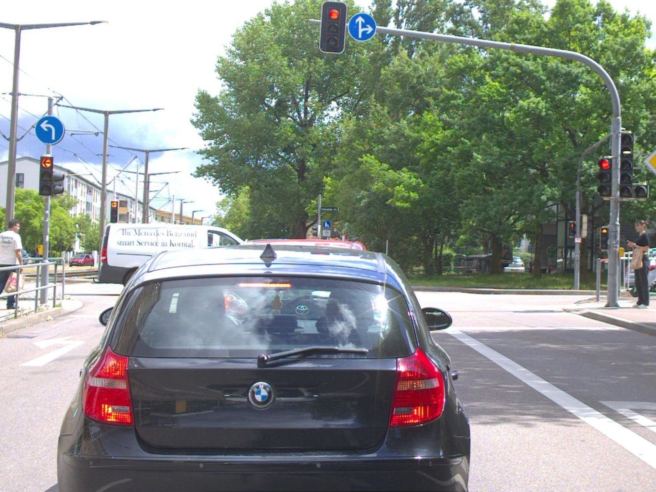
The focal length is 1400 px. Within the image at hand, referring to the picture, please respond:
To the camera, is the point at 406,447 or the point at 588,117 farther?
the point at 588,117

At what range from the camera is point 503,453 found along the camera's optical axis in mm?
9772

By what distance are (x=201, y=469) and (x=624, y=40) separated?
53.5 meters

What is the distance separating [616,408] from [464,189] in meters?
51.6

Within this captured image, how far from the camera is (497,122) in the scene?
58.3m

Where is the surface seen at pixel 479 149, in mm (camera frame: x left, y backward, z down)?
(-6729, -62117, -4226)

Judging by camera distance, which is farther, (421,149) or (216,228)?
(421,149)

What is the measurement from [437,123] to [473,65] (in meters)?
5.95

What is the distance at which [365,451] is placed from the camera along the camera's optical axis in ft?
17.6

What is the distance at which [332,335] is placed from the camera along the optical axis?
5.82m

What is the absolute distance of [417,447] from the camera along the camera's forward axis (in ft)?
17.6

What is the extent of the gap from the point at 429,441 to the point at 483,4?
67.9m

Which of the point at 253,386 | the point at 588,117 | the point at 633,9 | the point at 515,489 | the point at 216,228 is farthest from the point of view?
the point at 633,9

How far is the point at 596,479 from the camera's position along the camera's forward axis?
878cm

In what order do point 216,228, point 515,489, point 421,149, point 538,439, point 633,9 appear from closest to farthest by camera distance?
1. point 515,489
2. point 538,439
3. point 216,228
4. point 633,9
5. point 421,149

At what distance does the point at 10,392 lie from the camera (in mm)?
12998

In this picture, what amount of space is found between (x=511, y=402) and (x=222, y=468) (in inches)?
311

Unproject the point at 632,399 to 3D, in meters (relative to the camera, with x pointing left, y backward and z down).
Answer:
(-2.88, -13.26, 1.44)

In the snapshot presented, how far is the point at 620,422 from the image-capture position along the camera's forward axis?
11.5m

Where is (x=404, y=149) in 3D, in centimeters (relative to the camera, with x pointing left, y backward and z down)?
(-387, -7133, -487)

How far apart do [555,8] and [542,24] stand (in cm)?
1434

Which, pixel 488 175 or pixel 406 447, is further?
pixel 488 175

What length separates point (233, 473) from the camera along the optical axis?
526 cm
